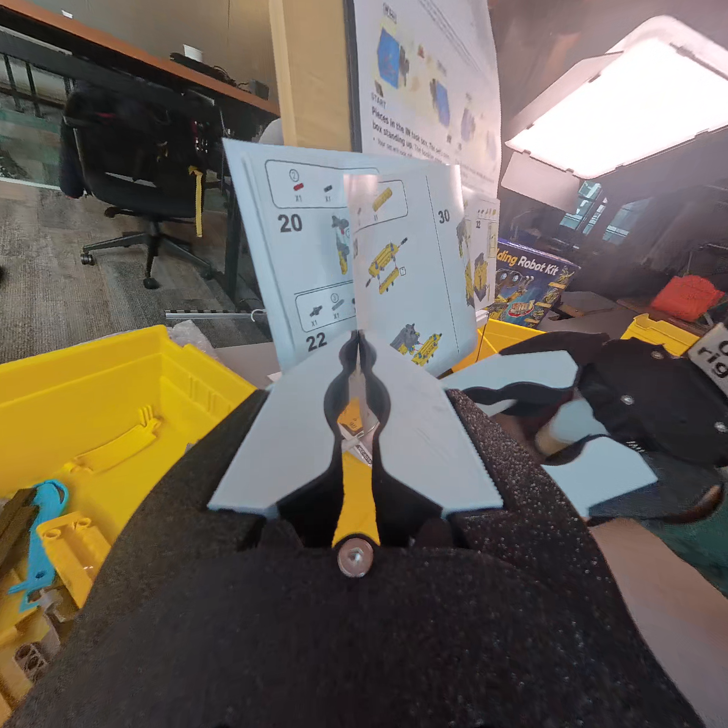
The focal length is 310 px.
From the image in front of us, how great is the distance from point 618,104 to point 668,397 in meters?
0.499

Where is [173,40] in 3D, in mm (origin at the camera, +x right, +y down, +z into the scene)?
(-1438, -2443, 2306)

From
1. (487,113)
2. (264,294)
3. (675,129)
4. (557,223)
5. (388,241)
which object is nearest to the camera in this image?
(264,294)

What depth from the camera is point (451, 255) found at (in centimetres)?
20.8

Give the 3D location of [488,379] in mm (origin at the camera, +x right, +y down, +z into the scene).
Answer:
(68, 9, 166)

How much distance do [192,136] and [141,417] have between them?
6.635 feet

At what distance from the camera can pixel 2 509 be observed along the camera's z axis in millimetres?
210

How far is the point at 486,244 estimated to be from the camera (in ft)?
1.147

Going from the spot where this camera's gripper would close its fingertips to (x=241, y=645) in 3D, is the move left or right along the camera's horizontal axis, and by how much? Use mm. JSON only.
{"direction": "left", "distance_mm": 17}

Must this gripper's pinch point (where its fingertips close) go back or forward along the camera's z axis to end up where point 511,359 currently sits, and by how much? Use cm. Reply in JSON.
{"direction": "forward", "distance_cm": 2.1}

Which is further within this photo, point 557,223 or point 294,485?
point 557,223

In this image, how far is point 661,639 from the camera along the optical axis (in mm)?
285

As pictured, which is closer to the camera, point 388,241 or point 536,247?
point 388,241

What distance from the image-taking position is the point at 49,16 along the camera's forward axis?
2.690 feet

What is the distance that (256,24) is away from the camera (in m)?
2.736

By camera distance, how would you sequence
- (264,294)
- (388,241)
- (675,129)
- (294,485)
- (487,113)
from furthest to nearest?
(675,129), (487,113), (388,241), (264,294), (294,485)

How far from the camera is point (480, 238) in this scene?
33.2 centimetres

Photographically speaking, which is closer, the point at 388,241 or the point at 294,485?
the point at 294,485

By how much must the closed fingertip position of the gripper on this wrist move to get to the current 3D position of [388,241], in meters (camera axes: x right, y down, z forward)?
(0.013, -0.049, 0.006)

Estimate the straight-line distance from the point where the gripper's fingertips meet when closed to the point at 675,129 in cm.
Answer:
62.3

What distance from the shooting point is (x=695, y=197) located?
3705mm

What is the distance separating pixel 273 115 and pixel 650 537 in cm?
179.4

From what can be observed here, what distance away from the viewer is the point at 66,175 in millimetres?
1729

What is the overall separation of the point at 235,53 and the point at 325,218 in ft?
12.440

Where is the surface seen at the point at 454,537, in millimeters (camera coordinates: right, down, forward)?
(18, 34, 60)

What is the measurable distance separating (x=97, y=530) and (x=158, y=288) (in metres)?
1.951

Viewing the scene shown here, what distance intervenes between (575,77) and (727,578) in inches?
22.04
